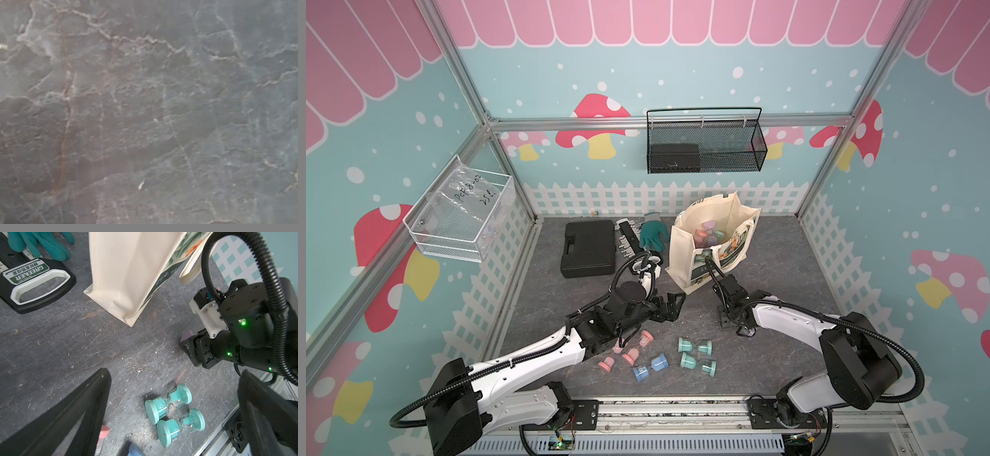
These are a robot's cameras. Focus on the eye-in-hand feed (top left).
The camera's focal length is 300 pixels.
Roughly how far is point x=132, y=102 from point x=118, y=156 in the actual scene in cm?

2.0 cm

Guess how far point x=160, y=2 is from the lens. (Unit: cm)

12.6 cm

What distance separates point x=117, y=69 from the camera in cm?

11.7 cm

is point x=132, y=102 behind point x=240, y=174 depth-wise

no

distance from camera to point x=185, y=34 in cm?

13.2 cm

